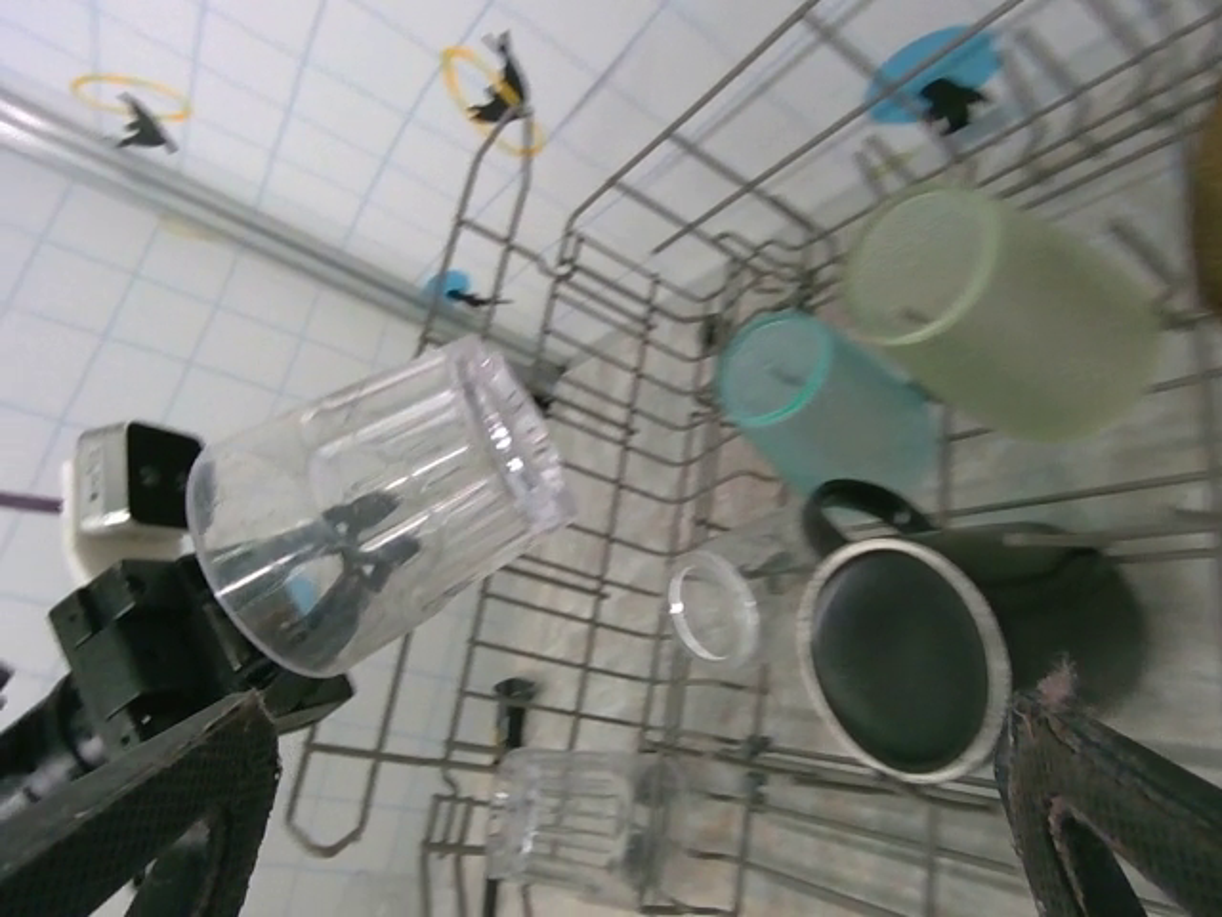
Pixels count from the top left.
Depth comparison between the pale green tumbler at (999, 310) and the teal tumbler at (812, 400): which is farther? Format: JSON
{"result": "teal tumbler"}
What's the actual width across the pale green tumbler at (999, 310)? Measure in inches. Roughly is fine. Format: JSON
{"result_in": 3}
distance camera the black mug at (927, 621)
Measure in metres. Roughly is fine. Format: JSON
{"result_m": 0.24}
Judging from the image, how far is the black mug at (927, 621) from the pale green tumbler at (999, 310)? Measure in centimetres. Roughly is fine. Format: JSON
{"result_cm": 10}
